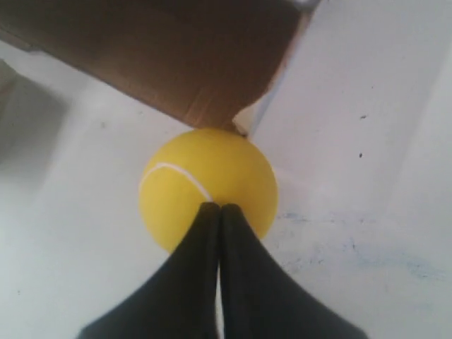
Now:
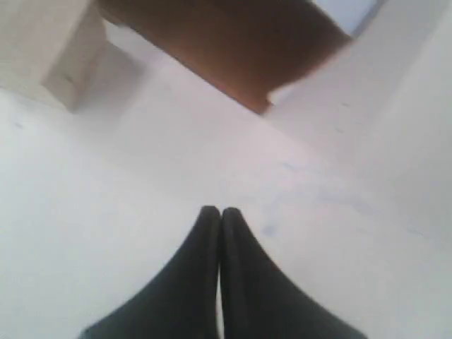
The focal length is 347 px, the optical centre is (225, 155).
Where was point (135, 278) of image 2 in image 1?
out of view
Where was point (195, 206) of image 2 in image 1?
hidden
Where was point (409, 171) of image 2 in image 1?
out of view
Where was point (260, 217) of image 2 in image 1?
hidden
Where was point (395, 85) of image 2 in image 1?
[447, 86]
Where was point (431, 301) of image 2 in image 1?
out of view
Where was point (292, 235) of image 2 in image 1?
hidden
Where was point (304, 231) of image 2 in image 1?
hidden
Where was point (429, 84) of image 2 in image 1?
out of view
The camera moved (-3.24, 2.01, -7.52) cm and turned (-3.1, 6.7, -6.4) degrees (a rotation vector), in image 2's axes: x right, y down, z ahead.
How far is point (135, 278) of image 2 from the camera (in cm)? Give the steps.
Match in image 1: out of view, so can't triangulate
Depth by eye ≈ 23.7 cm
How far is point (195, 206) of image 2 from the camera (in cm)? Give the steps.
Match in image 1: hidden, so can't triangulate
Depth by eye ≈ 24.9 cm
